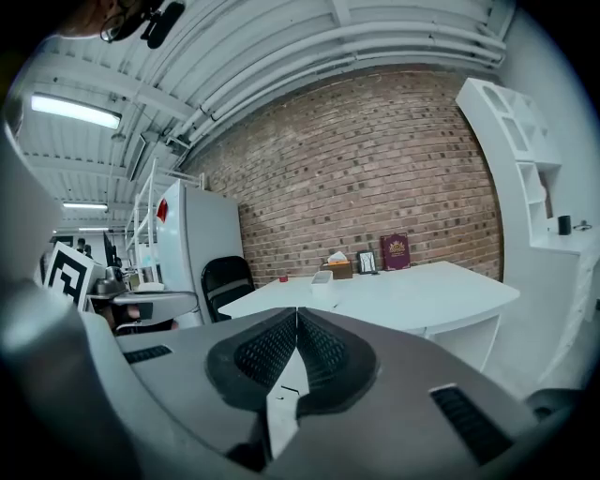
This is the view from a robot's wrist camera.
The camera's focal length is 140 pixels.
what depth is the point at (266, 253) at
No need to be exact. About 48 inches.
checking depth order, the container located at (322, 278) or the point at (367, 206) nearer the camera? The container located at (322, 278).
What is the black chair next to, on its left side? The black chair is next to a tall pale cabinet or fridge.
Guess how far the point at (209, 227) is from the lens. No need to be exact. About 38 inches.
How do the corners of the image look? Dark, nearly black
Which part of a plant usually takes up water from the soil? The roots
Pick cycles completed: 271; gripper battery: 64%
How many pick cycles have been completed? 271 pick cycles have been completed.
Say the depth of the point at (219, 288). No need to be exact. About 36 inches.
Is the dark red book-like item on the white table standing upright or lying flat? Standing upright
